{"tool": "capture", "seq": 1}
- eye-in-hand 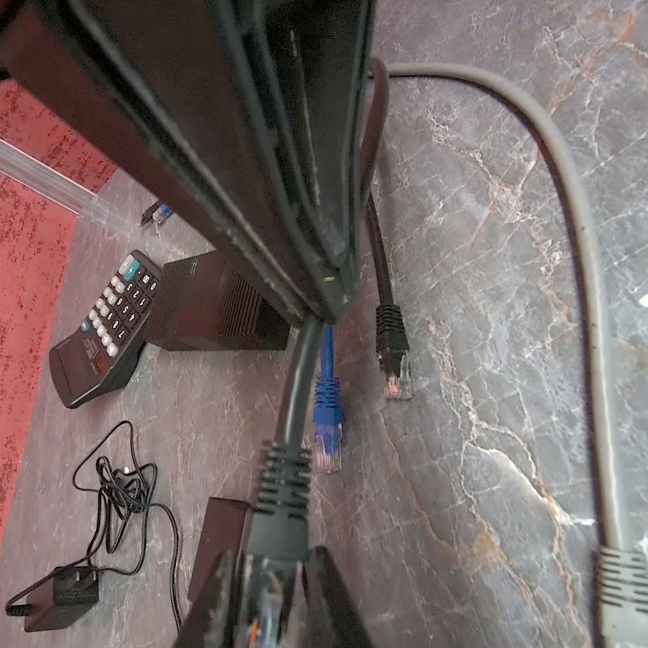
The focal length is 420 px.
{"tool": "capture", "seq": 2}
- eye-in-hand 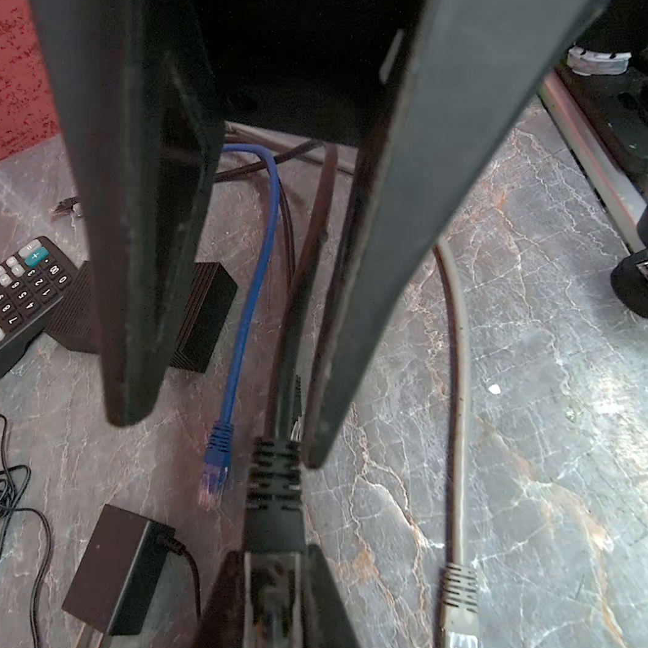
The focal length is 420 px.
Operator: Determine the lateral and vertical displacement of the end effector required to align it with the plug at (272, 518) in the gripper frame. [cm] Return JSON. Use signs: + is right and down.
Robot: {"right_cm": 0.1, "down_cm": -1.7}
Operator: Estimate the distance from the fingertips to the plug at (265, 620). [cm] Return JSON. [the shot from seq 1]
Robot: {"answer_cm": 1.4}
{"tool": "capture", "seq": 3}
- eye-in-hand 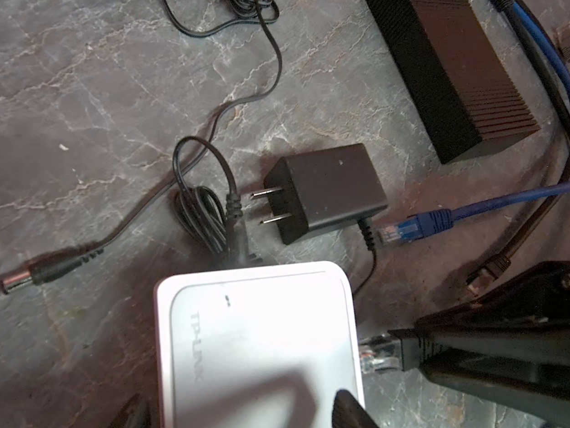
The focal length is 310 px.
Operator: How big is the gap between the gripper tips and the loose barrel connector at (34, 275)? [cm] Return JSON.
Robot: {"answer_cm": 8.7}
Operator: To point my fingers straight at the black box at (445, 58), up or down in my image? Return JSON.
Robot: {"answer": "up"}
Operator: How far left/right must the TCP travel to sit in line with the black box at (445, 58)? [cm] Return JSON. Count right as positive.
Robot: {"right_cm": 13.6}
